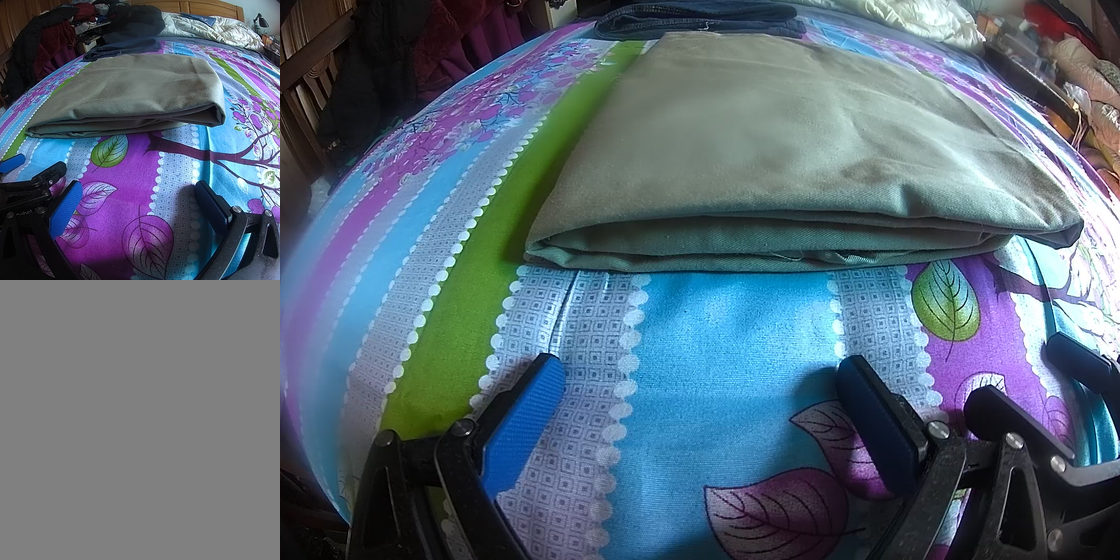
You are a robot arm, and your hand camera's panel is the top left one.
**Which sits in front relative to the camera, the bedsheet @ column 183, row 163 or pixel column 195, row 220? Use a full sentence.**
The bedsheet @ column 183, row 163 and pixel column 195, row 220 differ in depth, and the closer of them is pixel column 195, row 220.

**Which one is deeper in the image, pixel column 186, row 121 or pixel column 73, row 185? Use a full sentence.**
Between pixel column 73, row 185 and pixel column 186, row 121, the greater distance from the camera belongs to pixel column 186, row 121.

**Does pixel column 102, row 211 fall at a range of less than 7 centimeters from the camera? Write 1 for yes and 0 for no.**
0

